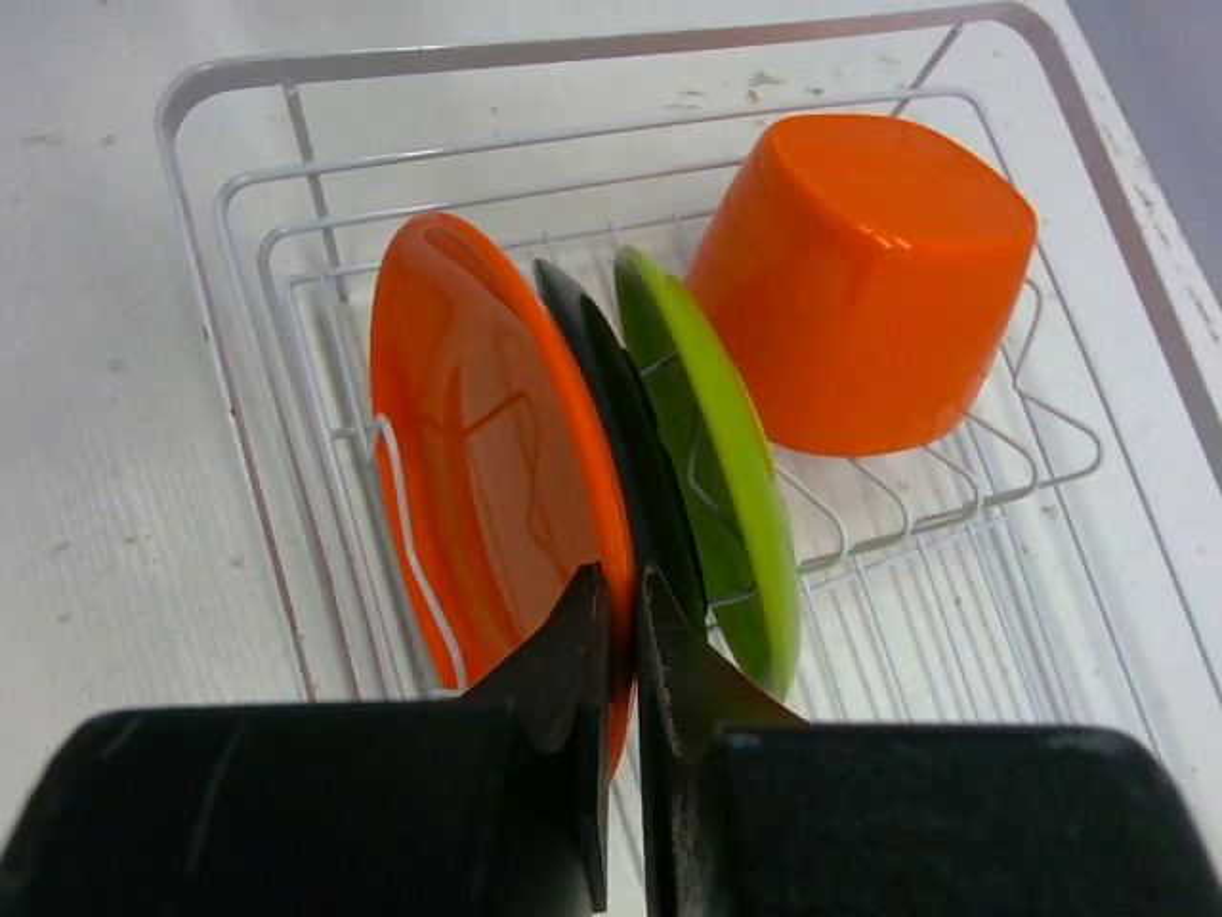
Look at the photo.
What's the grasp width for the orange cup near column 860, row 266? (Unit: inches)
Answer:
4.1
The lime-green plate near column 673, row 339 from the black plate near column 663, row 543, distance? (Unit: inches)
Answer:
3.2
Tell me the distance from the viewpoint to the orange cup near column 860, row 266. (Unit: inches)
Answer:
8.5
